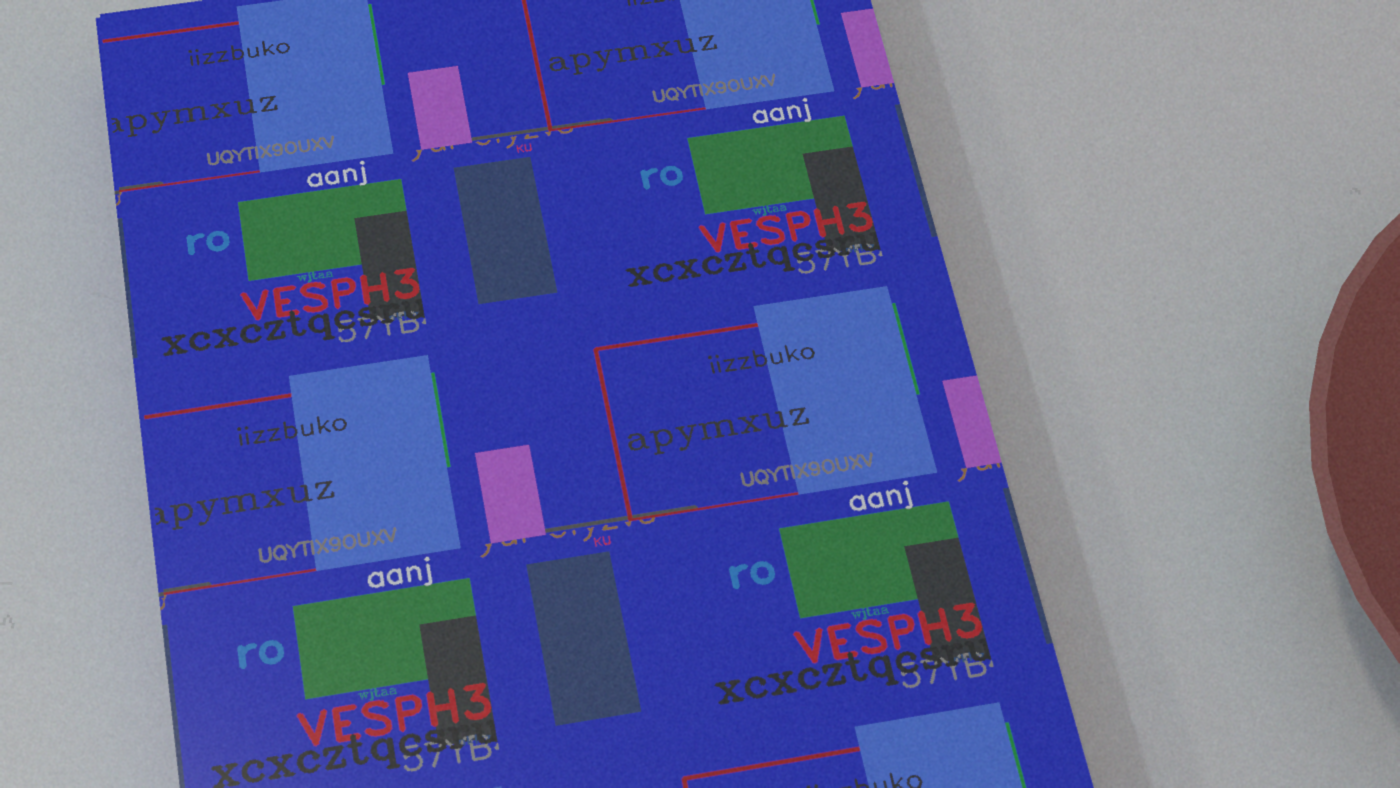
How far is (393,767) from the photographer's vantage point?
19.08 inches

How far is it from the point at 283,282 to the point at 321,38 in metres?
0.057

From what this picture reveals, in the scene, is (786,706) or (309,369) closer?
(786,706)

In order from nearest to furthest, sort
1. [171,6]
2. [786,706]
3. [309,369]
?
1. [786,706]
2. [309,369]
3. [171,6]

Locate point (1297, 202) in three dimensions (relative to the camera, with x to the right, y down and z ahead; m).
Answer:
(0.119, -0.038, 0.570)

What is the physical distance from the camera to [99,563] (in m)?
0.522

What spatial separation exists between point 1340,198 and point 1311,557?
3.23 inches

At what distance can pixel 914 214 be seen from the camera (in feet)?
1.789

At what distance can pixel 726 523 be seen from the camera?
0.510m

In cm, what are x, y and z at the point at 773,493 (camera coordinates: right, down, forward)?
(1.3, 1.8, 51.4)

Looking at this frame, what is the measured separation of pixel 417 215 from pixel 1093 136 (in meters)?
0.138

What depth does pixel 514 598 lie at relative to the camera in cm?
50.1

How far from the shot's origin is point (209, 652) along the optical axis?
1.623ft

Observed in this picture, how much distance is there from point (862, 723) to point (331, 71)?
0.170 meters

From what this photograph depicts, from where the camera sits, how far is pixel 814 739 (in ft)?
1.605

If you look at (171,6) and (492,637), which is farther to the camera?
(171,6)

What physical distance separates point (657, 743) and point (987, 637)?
0.200ft

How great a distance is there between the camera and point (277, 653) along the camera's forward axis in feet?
1.624

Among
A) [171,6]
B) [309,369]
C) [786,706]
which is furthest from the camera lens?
[171,6]

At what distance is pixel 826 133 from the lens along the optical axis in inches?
21.83

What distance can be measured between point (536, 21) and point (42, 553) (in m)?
0.142

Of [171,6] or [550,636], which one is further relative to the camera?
[171,6]

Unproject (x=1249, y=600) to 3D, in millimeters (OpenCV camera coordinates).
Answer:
(100, 38, 524)
